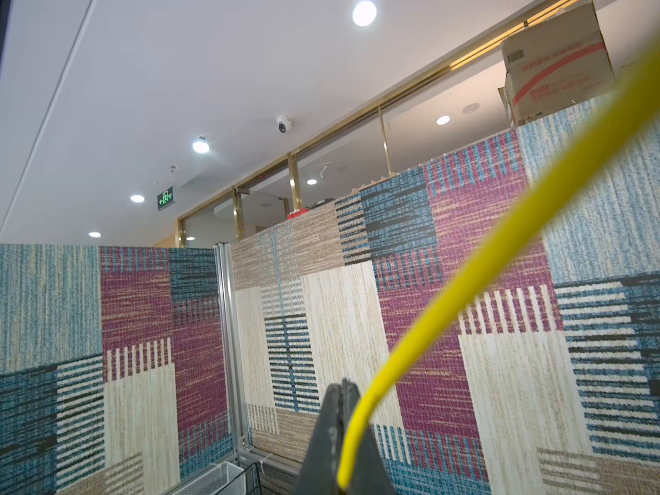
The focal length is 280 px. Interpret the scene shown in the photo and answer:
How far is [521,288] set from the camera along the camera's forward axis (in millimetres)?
397

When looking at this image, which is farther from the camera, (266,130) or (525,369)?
(266,130)

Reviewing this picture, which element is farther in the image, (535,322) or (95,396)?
(95,396)

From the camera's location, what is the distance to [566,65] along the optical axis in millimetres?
1125

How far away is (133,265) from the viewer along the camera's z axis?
680 mm

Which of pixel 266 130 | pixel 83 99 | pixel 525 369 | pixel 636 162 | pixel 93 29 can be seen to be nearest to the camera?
pixel 636 162

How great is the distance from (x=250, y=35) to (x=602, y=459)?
6.188ft

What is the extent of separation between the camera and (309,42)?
61.33 inches

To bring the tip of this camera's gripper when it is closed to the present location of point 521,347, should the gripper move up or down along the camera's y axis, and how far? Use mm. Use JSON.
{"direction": "down", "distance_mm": 89}

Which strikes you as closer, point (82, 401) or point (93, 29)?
point (82, 401)

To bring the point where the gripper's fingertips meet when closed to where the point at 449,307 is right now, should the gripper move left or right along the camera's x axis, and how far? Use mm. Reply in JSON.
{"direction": "right", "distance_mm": 16}

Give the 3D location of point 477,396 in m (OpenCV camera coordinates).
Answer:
(0.237, 0.224, 0.440)

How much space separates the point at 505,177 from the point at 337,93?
185.6 cm

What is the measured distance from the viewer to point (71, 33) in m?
1.35

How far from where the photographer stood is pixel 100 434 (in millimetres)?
594

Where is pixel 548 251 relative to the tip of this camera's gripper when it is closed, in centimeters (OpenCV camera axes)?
(30.3, -4.5, 28.2)

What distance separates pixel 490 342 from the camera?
1.393 feet

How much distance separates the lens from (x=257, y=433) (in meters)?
0.78

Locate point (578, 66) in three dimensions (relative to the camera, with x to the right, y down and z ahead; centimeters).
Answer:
(103.5, -70.6, 110.3)

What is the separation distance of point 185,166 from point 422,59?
217.0cm

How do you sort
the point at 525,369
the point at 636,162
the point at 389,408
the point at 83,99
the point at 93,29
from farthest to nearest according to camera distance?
the point at 83,99, the point at 93,29, the point at 389,408, the point at 525,369, the point at 636,162

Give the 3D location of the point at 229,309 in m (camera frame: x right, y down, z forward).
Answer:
(-0.293, 0.170, 0.835)

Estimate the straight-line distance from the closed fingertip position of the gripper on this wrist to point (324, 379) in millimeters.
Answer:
582

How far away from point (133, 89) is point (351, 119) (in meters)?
1.45

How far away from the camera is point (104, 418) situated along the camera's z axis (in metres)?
0.60

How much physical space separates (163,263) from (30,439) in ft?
1.21

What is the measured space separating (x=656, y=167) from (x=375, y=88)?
193.4cm
